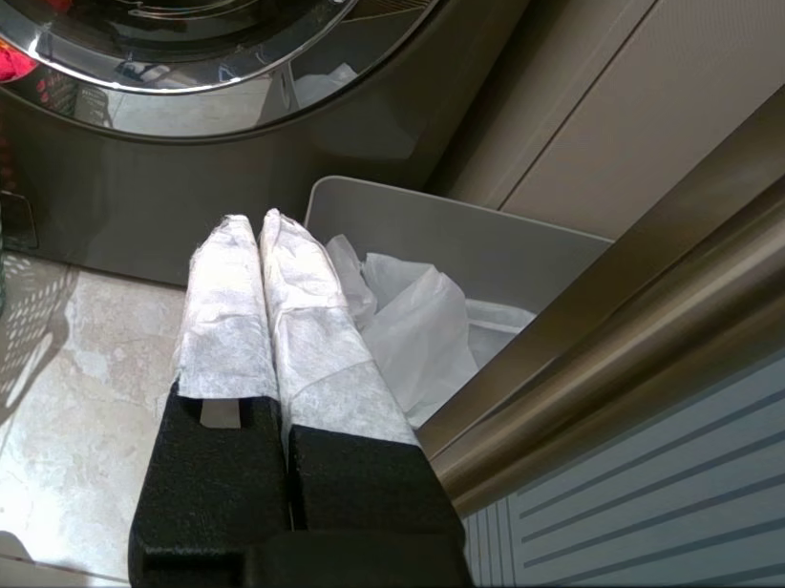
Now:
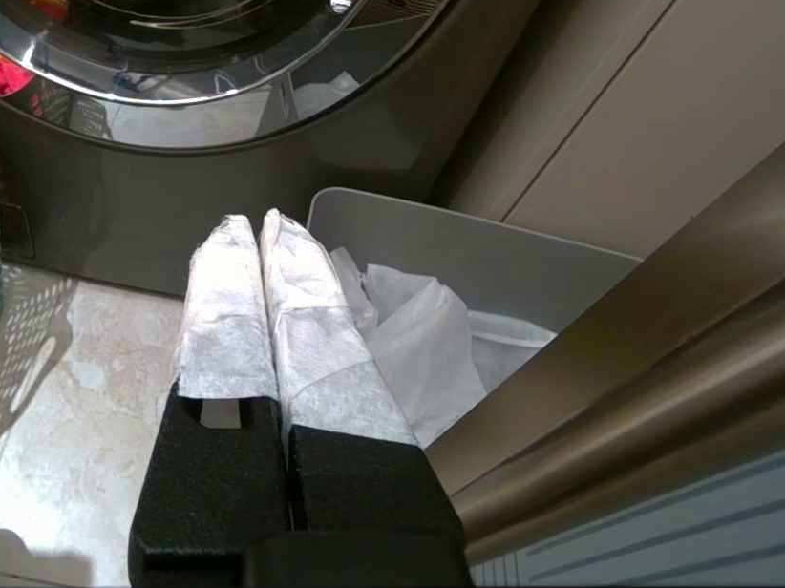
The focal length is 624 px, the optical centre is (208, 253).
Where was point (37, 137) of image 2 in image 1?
[41, 129]
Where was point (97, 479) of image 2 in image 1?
[100, 465]
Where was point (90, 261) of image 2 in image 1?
[92, 251]
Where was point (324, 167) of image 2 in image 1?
[323, 156]
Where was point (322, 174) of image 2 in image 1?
[321, 162]
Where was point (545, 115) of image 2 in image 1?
[539, 103]
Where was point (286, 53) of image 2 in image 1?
[286, 43]
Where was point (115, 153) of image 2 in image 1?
[117, 142]
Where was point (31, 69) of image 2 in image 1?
[37, 58]
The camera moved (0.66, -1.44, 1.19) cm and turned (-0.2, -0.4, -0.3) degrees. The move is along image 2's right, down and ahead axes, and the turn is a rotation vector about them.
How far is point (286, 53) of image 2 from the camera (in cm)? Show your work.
Match in image 1: (286, 43)
Lens distortion: small
With the camera's turn undone = (286, 43) rotated by (0.2, 0.4, 0.3) degrees = (292, 41)
Disparity in y = 41 − 53 = -12 px
Pixels from centre = 41 − 253 = -212 px
Depth = (focal length × move down − pixels from centre × move ahead) / disparity = (624 × (-1.44) − (-212) × 1.19) / (-12) = (-898.56 − (-252.28)) / (-12) = -646.28 / (-12) = 53.9 cm
